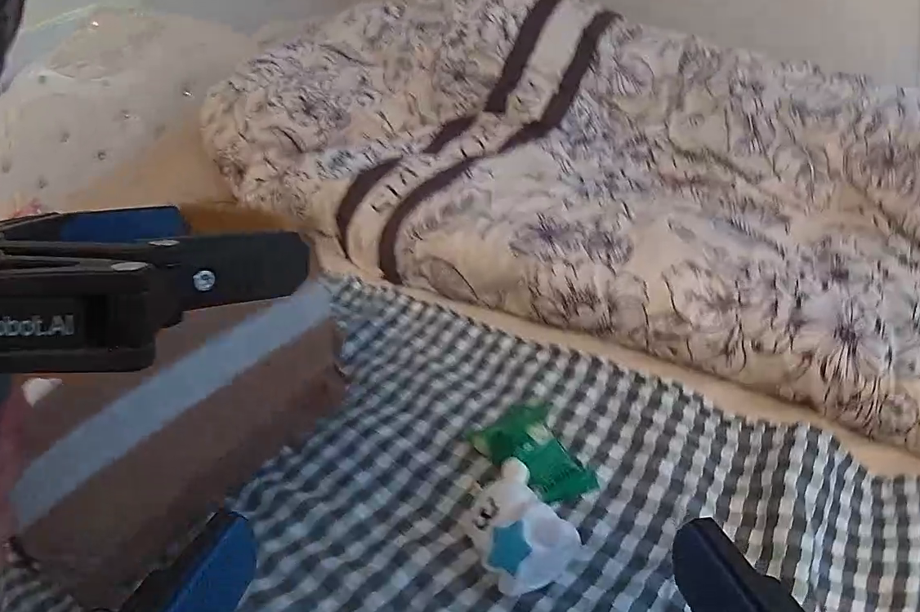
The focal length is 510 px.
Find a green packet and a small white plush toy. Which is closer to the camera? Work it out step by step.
Green packet: pixel (519, 433), depth: about 31.0 cm
Small white plush toy: pixel (519, 536), depth: about 23.8 cm
Comparison: 23.8 < 31.0
Answer: small white plush toy
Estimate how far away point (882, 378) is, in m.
0.271
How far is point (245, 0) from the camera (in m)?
1.130
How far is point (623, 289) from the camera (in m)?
0.388
